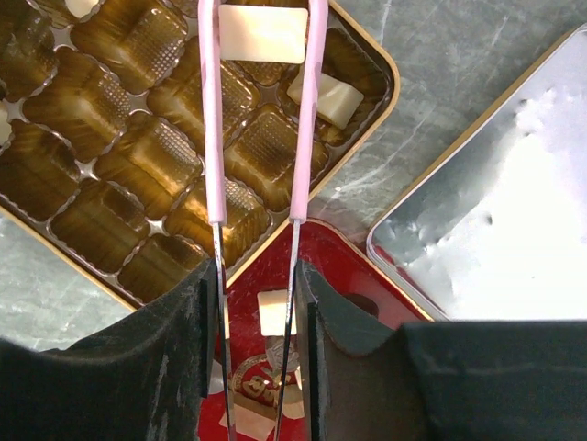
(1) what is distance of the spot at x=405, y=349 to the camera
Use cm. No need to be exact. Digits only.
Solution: 4
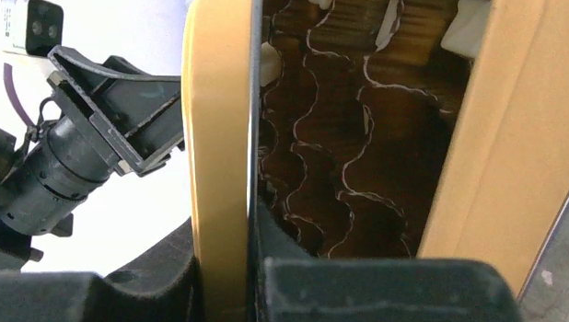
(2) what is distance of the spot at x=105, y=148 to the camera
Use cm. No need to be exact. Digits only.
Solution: 27
